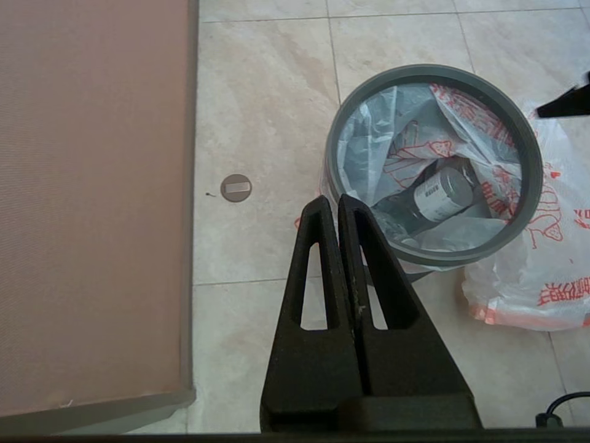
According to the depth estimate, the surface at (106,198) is 46 cm from the camera.
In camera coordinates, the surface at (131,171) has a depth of 51 cm.
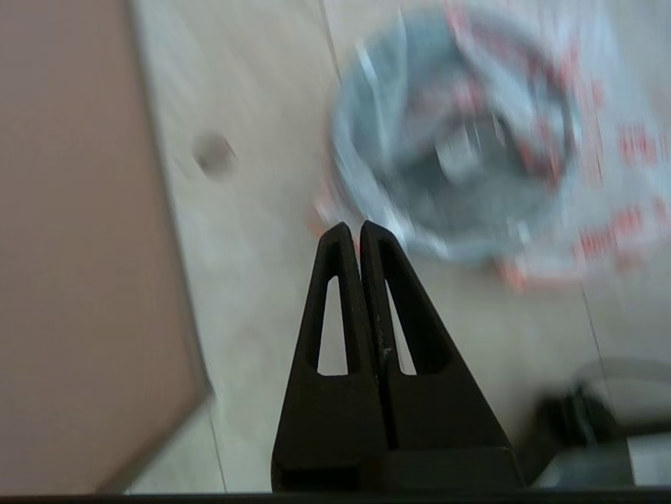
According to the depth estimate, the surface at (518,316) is 74 cm from the camera.
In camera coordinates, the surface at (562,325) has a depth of 74 cm.
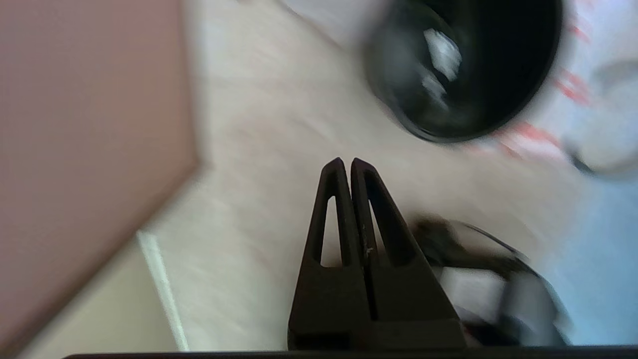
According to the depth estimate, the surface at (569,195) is 80 cm from the camera.
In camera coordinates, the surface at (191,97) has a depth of 59 cm.
